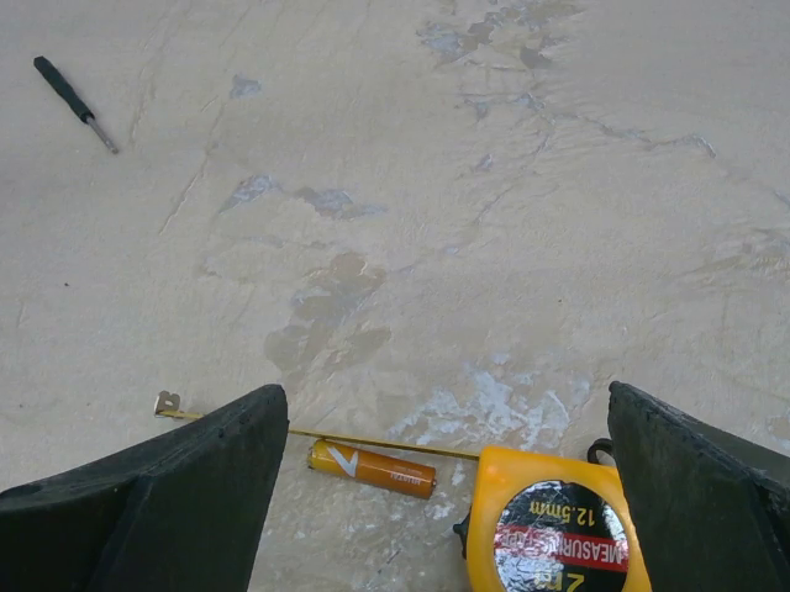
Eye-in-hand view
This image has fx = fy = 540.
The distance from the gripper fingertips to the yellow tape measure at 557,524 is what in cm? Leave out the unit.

5.3

